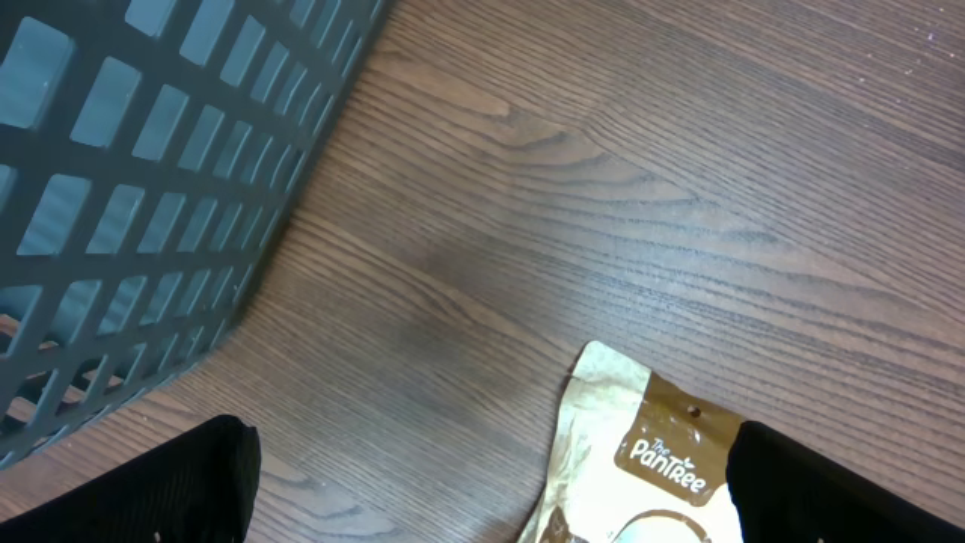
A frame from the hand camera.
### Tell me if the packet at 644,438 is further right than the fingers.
yep

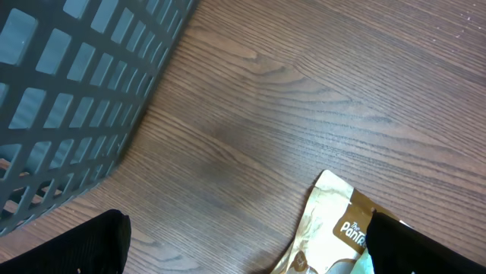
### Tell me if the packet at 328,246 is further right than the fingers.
yep

